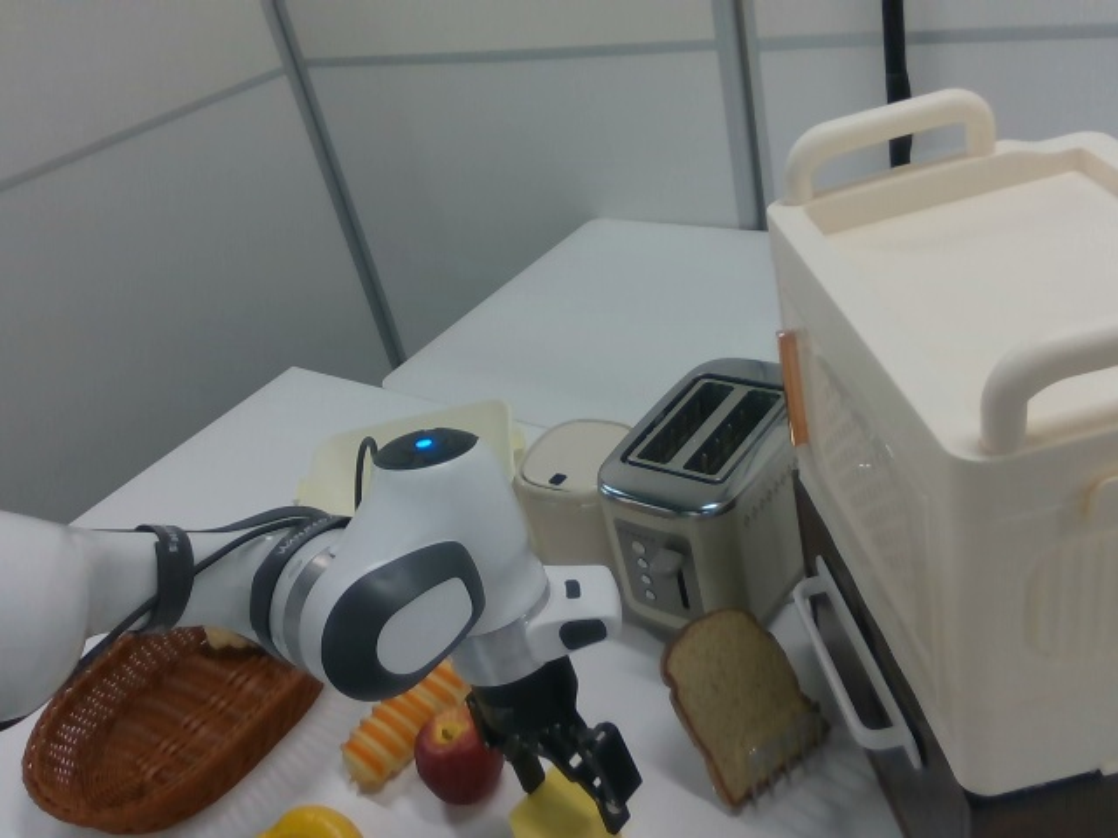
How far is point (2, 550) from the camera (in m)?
0.49
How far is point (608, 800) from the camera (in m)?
0.79
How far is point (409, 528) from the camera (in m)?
0.66
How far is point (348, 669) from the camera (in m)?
0.63
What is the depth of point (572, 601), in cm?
73.8
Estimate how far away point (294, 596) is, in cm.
65.3
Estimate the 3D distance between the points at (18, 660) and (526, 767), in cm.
47.4
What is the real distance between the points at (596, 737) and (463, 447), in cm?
24.2
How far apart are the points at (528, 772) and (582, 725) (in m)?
0.12
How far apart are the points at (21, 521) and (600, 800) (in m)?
0.46
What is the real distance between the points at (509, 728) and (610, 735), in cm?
7.3
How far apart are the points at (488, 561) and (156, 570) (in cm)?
20.4
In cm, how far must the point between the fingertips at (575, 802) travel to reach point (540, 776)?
4.4
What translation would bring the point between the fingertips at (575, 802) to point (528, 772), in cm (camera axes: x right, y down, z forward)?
-3.8, -1.7, 2.1
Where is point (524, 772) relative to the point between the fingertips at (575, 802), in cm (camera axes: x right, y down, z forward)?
-4.1, -1.8, 1.7
